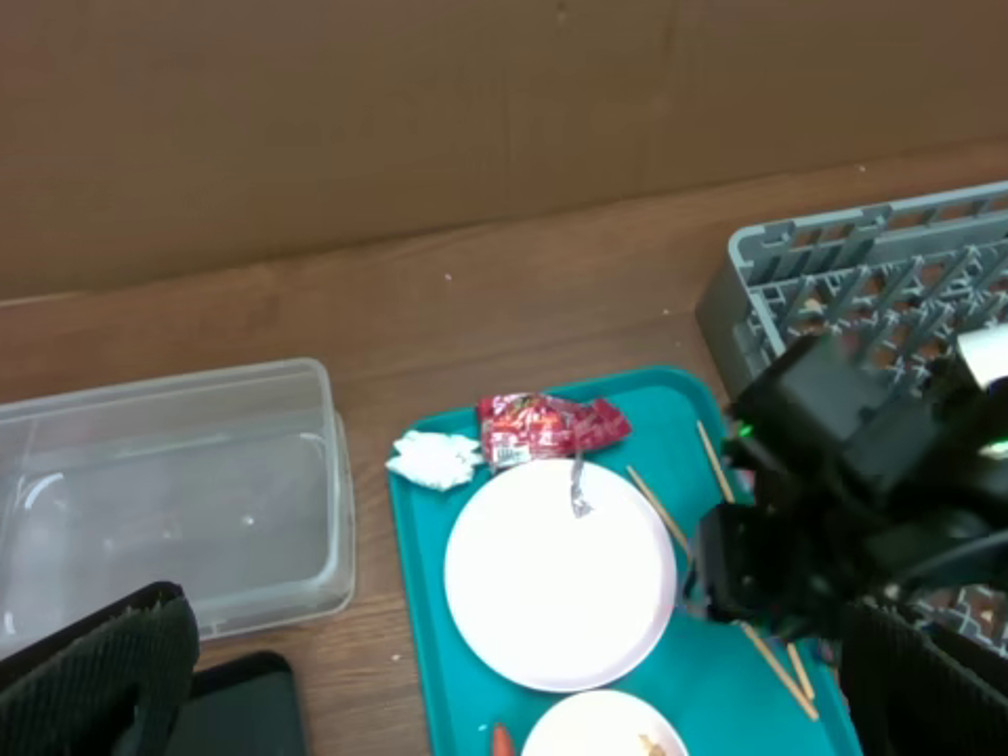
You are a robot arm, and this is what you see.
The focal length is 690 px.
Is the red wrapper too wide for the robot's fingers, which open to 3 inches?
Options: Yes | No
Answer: No
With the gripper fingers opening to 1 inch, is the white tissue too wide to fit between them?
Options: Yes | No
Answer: Yes
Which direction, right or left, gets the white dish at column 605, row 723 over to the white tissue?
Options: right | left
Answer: left
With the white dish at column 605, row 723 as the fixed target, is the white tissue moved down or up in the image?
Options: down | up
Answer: down
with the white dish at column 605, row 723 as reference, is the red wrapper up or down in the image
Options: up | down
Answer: up
